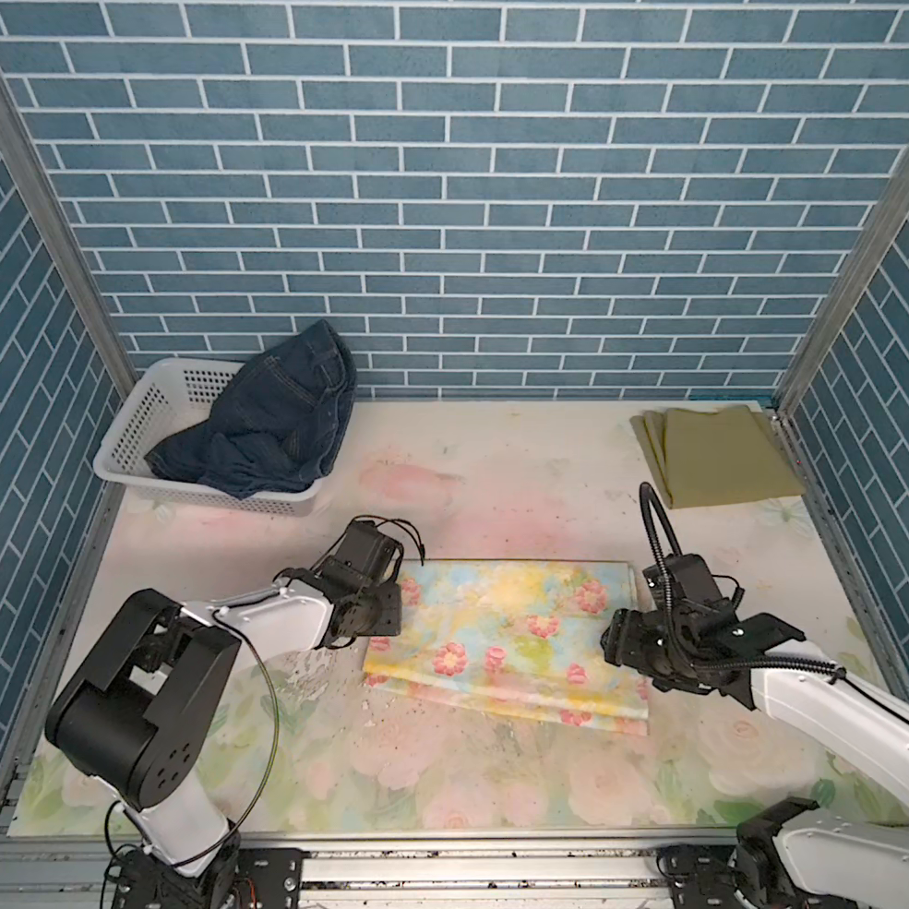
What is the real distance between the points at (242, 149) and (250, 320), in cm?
29.4
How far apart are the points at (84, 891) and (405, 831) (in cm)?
36.3
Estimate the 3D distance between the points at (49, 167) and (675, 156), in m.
0.86
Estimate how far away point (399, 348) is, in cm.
119.7
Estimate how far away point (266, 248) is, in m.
1.04
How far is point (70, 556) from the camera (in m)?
1.07
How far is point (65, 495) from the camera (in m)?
1.05
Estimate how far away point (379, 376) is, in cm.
123.6
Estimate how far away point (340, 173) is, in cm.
94.8
